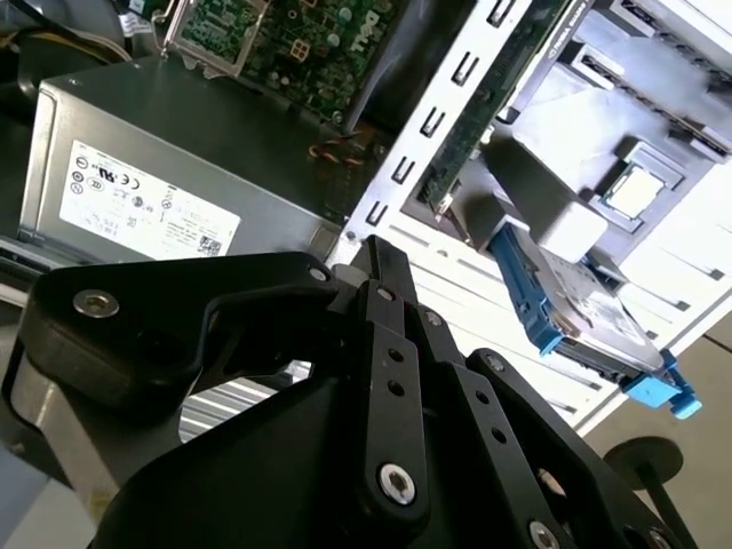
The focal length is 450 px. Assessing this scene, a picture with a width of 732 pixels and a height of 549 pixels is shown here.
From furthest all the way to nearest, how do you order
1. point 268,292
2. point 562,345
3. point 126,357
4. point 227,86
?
point 227,86 > point 562,345 > point 268,292 > point 126,357

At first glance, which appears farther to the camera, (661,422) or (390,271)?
(661,422)

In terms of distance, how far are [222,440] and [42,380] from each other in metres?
0.030

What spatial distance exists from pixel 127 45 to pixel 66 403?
318 millimetres

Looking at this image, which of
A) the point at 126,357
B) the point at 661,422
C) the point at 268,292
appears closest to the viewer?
the point at 126,357

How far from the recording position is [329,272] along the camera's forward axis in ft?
0.391

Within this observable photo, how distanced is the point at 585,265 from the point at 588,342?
0.135 m

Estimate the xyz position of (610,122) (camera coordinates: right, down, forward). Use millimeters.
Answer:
(183, -113, 335)

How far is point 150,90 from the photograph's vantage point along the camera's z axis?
23.1cm

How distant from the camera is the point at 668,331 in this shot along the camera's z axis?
44.5cm

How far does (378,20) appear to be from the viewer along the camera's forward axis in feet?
0.967

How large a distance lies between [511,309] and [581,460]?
14.08 inches

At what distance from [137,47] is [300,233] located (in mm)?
209

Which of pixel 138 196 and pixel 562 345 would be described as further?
pixel 562 345

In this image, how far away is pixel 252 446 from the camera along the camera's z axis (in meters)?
0.065

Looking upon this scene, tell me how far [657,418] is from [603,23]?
1.833 m

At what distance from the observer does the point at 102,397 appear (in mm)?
65

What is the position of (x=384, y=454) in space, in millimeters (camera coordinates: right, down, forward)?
(3, 26, 65)

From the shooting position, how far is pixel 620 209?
1.178ft

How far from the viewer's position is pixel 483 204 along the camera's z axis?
0.369m

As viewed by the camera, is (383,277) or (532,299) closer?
(383,277)

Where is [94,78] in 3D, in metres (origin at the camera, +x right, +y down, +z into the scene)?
(-0.127, -0.092, 0.209)

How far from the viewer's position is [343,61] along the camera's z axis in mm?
307
